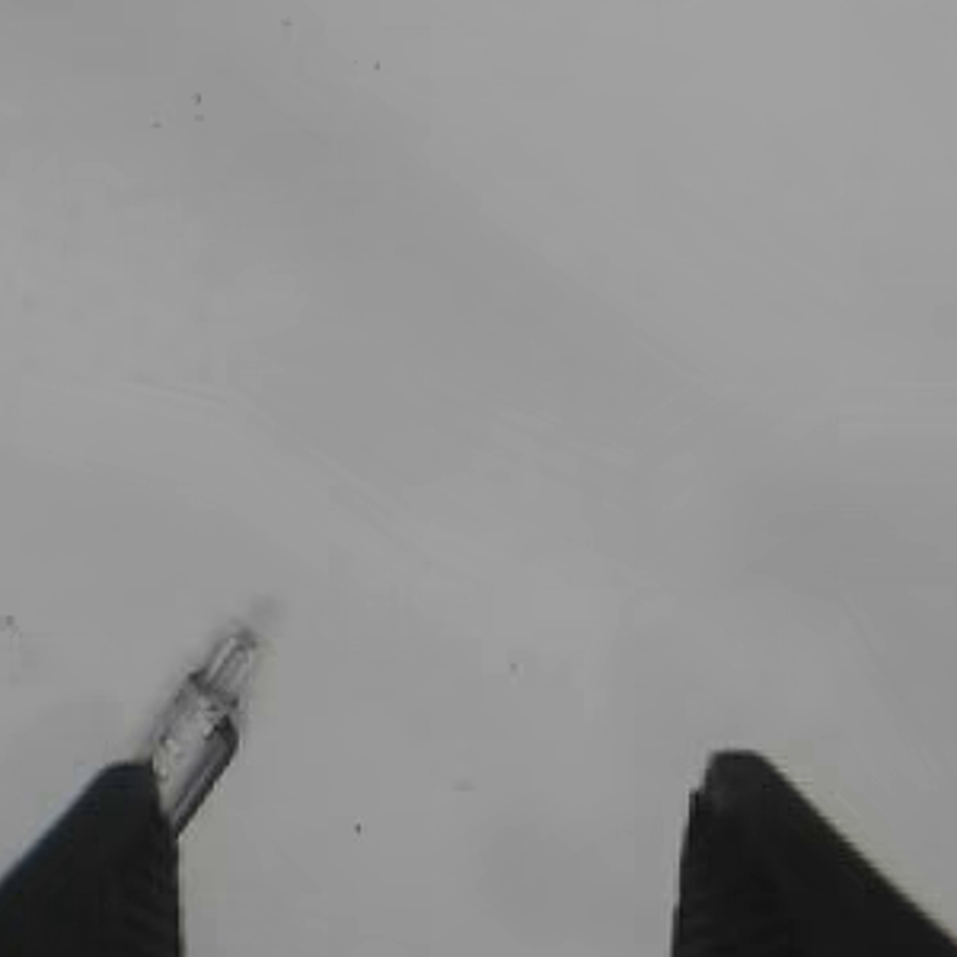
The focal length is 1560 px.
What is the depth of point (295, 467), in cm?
30.5
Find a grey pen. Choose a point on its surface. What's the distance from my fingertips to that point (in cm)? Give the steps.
Where the fingertips would meet: pixel (421, 803), depth ≈ 12.1 cm
Grey pen: pixel (192, 741), depth ≈ 30.3 cm
Ahead = object depth − fingertip depth = 30.3 − 12.1 = 18.2 cm
Right of the fingertips ≈ -4.6 cm
Down from the fingertips ≈ 2.6 cm
Straight-line distance = √(ahead² + right² + down²) = √(18.2² + (-4.6)² + 2.6²) = 19.0 cm
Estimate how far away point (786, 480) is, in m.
0.313
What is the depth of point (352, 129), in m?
0.297
